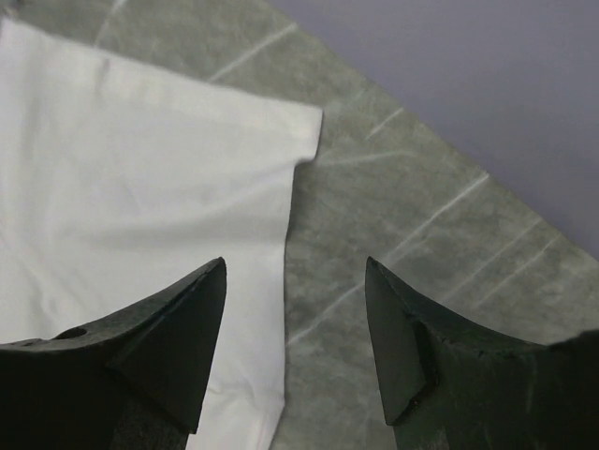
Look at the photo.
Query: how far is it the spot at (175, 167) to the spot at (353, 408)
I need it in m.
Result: 0.174m
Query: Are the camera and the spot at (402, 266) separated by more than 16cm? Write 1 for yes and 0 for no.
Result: 1
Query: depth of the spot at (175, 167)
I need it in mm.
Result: 203mm
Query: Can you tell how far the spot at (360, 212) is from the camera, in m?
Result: 0.220m
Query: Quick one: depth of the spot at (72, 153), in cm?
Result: 19.8cm
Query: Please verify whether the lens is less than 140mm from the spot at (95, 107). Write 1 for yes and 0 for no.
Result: 0
